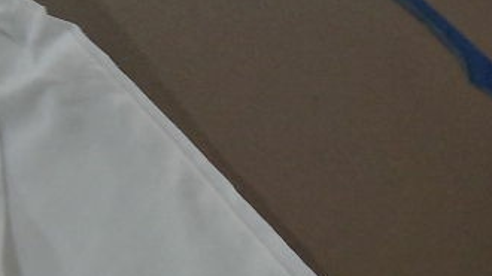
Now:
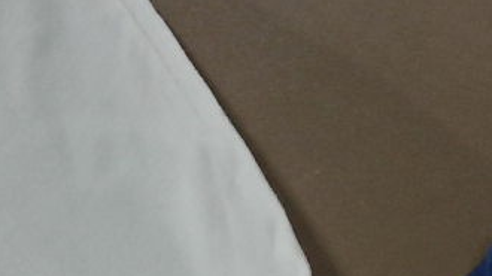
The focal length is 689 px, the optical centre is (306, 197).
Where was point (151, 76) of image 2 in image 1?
out of view
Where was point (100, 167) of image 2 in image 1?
out of view
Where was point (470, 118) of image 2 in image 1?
out of view
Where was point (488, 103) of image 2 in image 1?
out of view
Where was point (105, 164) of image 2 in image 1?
out of view
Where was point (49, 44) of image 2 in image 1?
out of view
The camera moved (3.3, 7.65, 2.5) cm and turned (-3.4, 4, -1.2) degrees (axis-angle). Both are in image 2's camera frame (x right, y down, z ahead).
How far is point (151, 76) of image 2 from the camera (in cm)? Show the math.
Match in image 1: out of view, so can't triangulate
Depth by eye ≈ 20.6 cm
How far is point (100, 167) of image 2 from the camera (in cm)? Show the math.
Match in image 1: out of view, so can't triangulate
Depth by eye ≈ 20.9 cm
